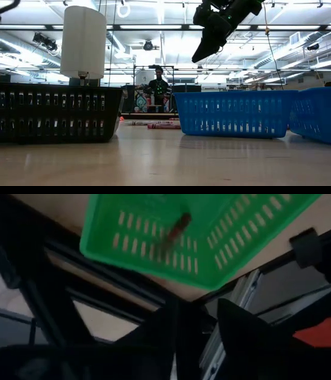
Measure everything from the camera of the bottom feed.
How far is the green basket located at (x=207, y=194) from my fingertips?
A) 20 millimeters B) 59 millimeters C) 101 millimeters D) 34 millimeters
C) 101 millimeters
